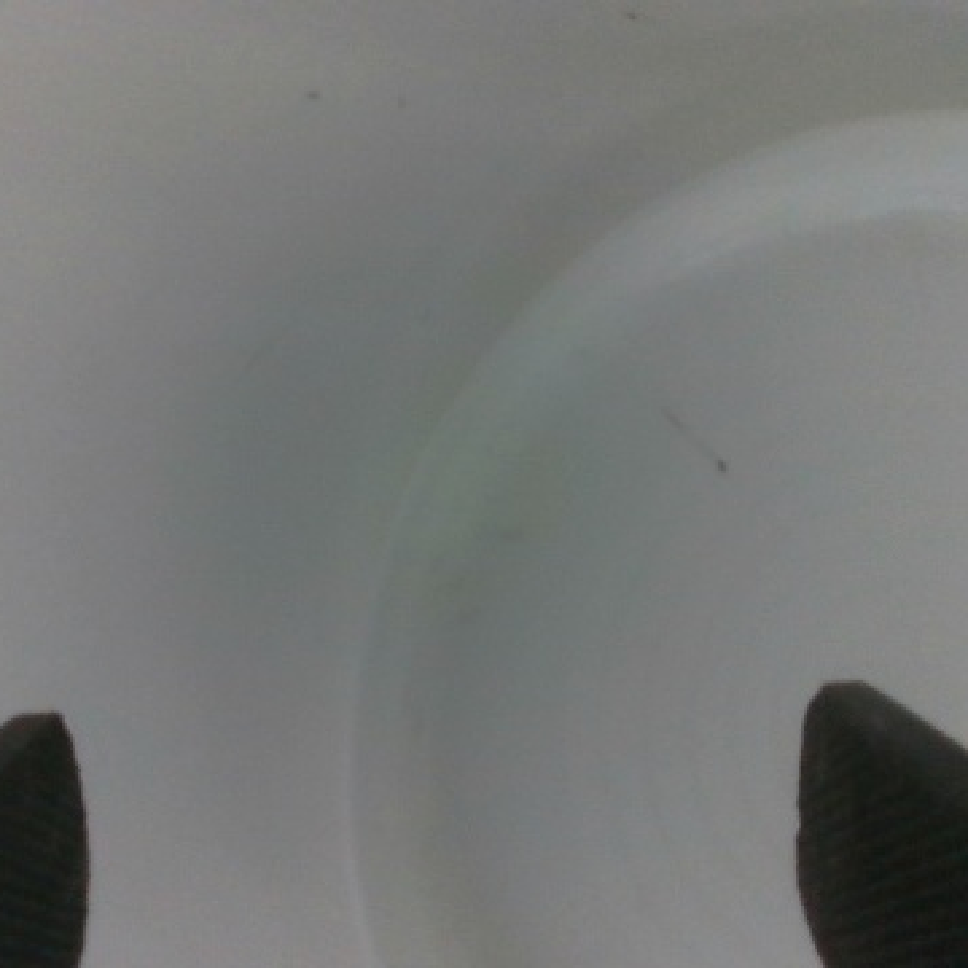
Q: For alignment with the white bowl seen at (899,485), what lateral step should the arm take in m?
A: Right: 0.075 metres
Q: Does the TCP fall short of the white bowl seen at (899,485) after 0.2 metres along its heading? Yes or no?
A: No
